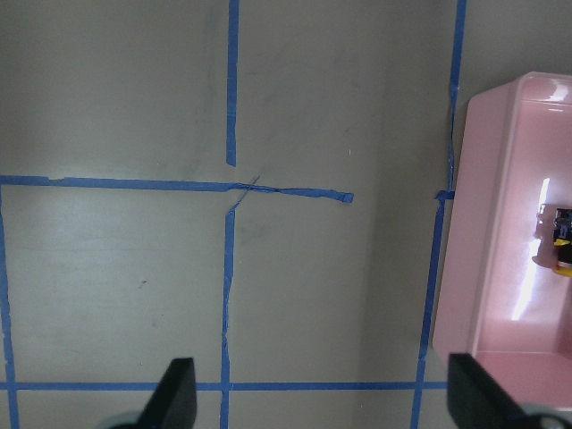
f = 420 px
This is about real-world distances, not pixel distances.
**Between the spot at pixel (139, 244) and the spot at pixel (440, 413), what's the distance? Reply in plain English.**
Roughly 42.2 cm.

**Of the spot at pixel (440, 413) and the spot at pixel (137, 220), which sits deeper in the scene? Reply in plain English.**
It's the spot at pixel (440, 413).

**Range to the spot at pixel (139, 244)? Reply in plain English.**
It's roughly 45.7 cm from the lens.

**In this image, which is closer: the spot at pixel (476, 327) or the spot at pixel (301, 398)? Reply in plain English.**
The closer one is the spot at pixel (476, 327).

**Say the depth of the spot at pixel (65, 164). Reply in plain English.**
43.6 cm from the camera.

